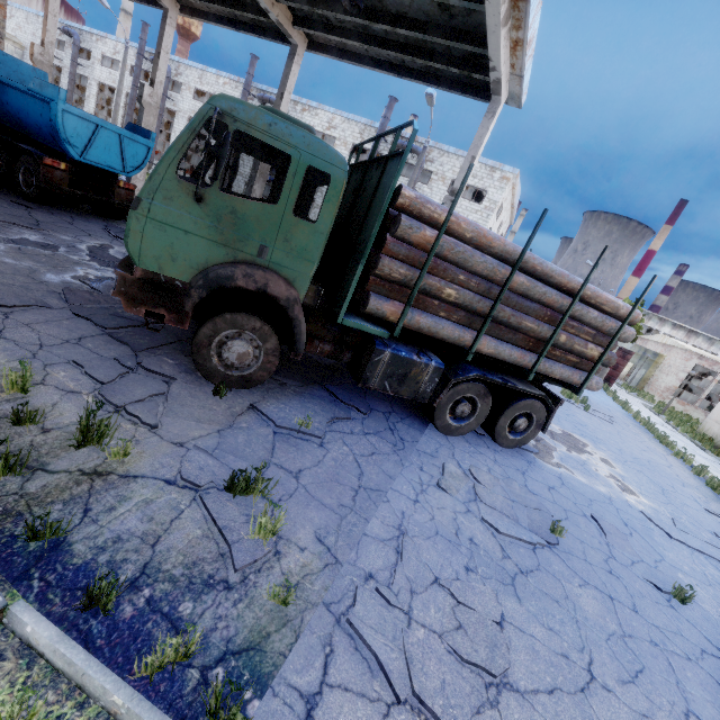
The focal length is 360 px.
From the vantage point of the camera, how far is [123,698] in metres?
1.95

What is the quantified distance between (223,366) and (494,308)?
14.3ft

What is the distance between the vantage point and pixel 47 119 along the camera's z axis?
9.95m

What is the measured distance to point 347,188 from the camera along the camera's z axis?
6945 millimetres

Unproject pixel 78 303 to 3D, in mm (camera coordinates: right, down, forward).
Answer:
(-4798, -967, 6129)

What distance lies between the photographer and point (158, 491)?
11.1ft

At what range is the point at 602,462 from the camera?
9625 mm

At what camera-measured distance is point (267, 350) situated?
5453mm

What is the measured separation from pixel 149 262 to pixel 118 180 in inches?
410

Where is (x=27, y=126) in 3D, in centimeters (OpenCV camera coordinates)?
(-987, -693, 1069)

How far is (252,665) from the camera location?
2.44 metres

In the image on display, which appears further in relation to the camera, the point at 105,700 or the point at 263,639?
the point at 263,639

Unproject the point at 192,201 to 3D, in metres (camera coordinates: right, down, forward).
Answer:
(-2.02, -1.91, 4.35)

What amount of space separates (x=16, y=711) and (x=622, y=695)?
4.65m

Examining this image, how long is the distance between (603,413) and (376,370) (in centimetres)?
1469

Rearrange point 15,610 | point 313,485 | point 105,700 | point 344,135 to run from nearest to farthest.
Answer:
point 105,700
point 15,610
point 313,485
point 344,135

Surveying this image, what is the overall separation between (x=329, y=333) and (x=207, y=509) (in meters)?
3.33

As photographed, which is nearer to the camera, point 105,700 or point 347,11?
point 105,700

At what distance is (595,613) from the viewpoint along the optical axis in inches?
166

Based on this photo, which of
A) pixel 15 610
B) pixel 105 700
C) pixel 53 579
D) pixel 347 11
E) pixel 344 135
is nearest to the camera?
pixel 105 700

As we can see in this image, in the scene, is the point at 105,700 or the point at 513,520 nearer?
the point at 105,700

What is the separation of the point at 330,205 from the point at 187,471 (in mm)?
3646

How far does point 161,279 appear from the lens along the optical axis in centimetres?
461
